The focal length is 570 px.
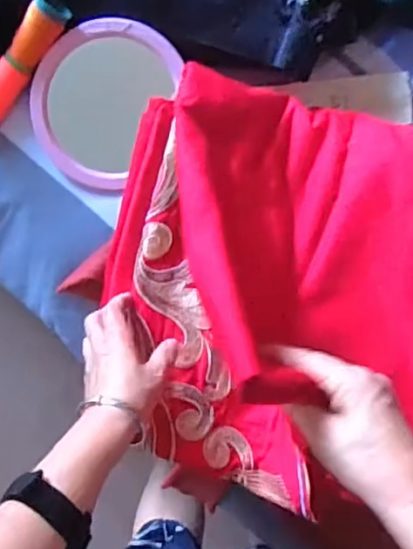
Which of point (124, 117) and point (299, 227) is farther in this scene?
point (124, 117)

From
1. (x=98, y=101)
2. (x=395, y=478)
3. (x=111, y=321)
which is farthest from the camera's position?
(x=98, y=101)

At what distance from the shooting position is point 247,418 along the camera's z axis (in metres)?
0.589

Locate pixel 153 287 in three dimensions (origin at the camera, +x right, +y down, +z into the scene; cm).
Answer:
(-5.4, 1.3, 57.6)

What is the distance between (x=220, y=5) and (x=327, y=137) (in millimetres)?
173

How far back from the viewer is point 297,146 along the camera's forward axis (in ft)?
1.873

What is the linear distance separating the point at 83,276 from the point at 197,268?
0.875 feet

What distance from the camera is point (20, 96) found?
2.024 ft

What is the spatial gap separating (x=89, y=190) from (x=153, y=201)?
13.1 centimetres

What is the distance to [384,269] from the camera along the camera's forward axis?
0.543m

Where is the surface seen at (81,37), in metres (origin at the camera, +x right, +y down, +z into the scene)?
(-0.134, -0.255, 0.598)

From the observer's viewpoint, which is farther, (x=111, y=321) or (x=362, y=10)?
(x=362, y=10)

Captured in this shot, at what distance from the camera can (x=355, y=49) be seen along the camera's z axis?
2.056 ft

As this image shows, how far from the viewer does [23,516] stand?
0.376 m

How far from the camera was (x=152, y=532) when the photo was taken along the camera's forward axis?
72.7 cm

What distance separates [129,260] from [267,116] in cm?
19.5

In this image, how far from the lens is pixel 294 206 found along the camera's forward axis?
1.839ft

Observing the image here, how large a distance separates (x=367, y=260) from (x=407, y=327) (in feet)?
0.226

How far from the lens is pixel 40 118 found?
62.6 centimetres

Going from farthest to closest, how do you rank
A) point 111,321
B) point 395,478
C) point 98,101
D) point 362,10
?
1. point 98,101
2. point 362,10
3. point 111,321
4. point 395,478

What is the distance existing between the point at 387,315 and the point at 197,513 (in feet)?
1.529

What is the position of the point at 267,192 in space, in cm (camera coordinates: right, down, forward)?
(5.7, -7.8, 54.7)

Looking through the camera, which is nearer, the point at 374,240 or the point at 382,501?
the point at 382,501
